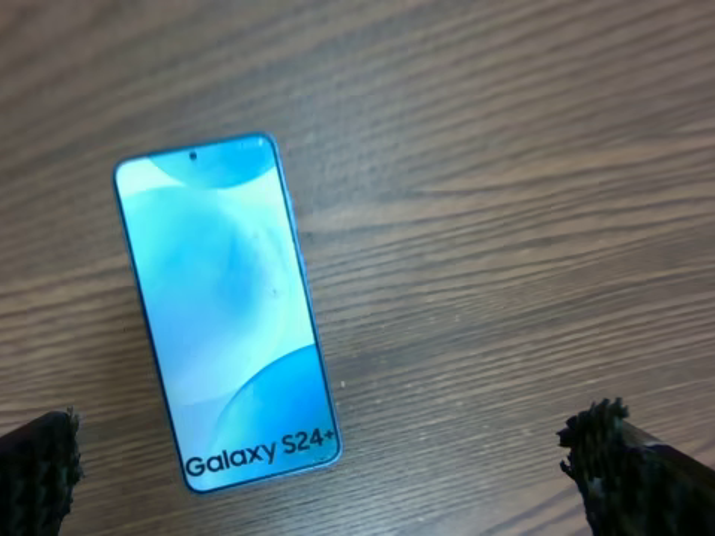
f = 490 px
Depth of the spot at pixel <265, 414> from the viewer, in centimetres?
Roughly 22 centimetres
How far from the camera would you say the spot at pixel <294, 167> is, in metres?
Roughly 0.23 metres
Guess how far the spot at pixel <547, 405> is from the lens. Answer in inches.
Roughly 10 inches
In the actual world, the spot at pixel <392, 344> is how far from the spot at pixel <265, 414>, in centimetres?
Roughly 7 centimetres
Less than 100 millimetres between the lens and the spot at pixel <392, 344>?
No
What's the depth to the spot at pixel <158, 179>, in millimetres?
Roughly 208 millimetres
